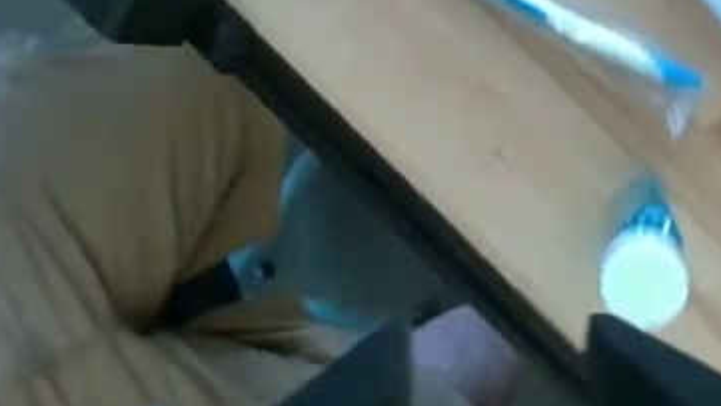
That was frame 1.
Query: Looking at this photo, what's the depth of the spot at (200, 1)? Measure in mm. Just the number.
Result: 272
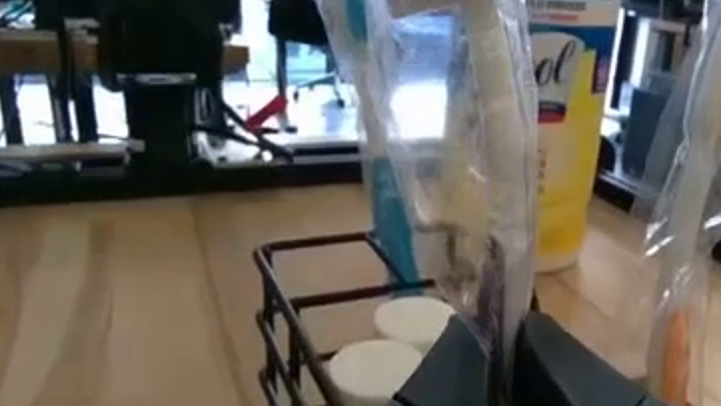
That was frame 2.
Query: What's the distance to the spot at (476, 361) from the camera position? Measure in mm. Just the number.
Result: 85
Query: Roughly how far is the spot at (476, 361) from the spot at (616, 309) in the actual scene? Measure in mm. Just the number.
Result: 331
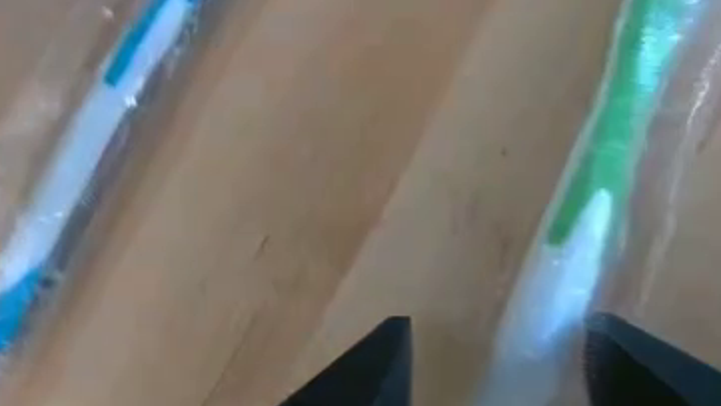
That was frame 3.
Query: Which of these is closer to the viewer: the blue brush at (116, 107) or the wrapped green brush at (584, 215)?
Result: wrapped green brush
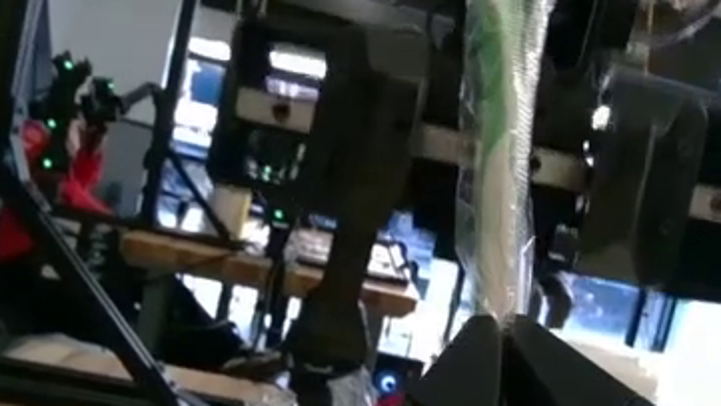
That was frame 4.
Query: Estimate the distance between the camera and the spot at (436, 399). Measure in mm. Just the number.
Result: 73
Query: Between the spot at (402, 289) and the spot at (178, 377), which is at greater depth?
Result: spot at (402, 289)
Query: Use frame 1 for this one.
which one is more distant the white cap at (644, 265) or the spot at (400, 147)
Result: spot at (400, 147)
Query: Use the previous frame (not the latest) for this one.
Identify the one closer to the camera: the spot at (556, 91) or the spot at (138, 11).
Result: spot at (556, 91)
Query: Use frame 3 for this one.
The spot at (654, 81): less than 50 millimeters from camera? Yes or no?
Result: no
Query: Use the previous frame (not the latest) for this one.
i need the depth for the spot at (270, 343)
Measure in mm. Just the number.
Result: 124
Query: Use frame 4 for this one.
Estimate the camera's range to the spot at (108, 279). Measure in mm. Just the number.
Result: 1753
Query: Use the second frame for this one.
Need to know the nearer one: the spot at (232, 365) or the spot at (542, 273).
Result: spot at (232, 365)
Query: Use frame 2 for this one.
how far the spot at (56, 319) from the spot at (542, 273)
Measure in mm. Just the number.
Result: 289
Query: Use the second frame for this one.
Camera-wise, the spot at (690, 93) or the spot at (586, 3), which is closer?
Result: spot at (690, 93)
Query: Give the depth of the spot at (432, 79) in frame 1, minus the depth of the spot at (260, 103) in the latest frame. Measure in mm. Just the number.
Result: 46
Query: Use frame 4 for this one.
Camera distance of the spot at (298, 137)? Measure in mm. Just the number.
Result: 218
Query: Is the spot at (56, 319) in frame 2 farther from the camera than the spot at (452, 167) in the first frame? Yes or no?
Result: yes
